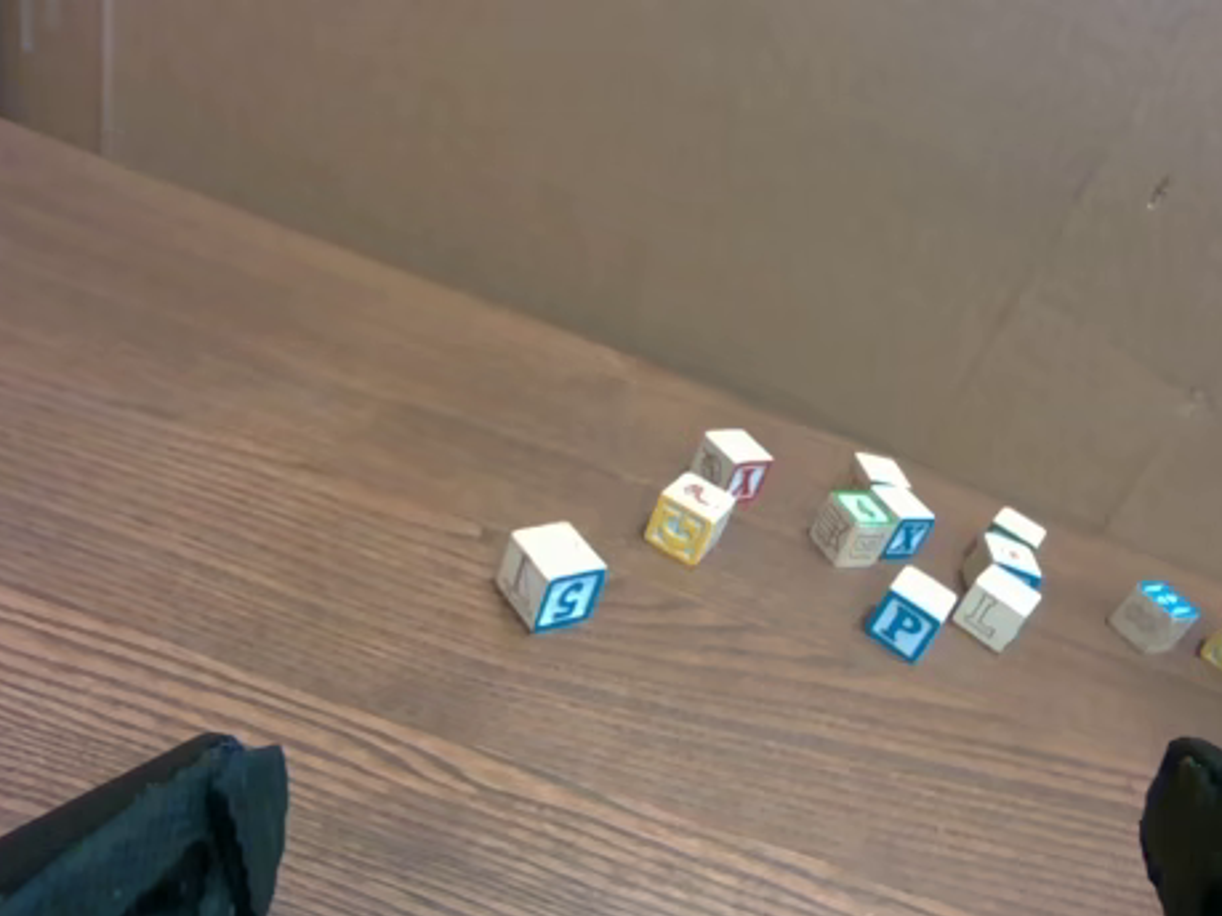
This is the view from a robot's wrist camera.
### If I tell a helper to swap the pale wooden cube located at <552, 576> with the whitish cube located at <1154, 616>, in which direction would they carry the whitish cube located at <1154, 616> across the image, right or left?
left

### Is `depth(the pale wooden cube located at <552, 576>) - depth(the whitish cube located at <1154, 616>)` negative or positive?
negative

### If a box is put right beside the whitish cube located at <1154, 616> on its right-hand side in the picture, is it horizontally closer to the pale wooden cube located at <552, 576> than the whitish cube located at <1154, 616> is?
no

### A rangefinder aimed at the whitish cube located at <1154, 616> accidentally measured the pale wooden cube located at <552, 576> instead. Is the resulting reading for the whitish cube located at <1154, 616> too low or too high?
too low

